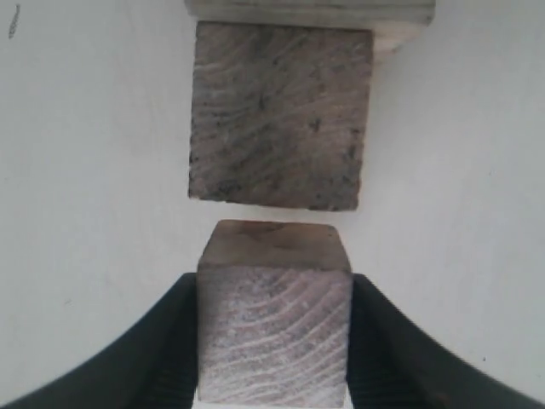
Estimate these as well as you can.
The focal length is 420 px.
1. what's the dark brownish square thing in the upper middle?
It looks like a wooden block with its grain showing.
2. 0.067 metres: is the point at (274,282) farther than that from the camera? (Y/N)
Y
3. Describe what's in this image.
Wooden blocks with visible grain sit on a pale, slightly marked surface, with one of them between dark gripper fingers at the bottom edge.
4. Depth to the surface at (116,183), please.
About 0.174 metres
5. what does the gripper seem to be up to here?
It seems to be picking up or placing a block.
